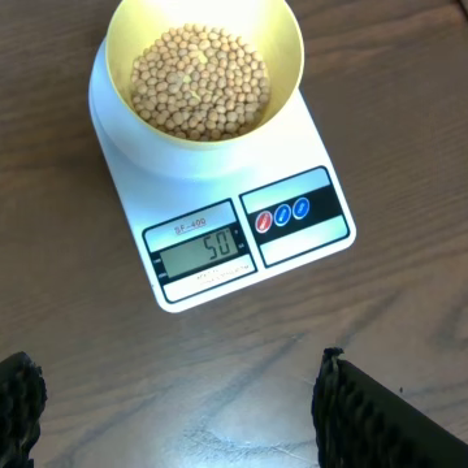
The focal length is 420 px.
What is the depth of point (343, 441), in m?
0.084
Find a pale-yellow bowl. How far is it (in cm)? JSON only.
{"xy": [259, 20], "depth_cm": 27.8}
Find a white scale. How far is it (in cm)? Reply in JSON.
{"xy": [238, 212], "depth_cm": 29.8}
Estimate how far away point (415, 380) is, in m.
0.299
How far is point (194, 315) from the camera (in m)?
0.305
